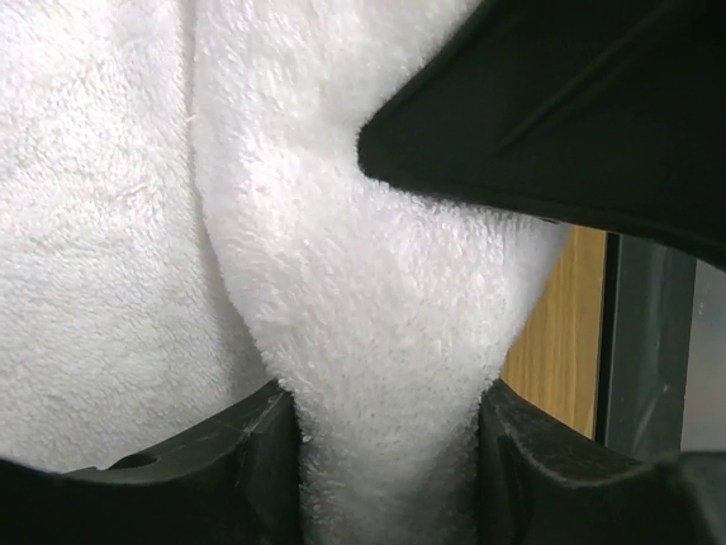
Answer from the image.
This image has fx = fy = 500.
Measured left/right from the fingertips, the towel at pixel x=200, y=243 sits 4.7 cm left.
In camera coordinates, the towel at pixel x=200, y=243 has a depth of 12.5 cm.
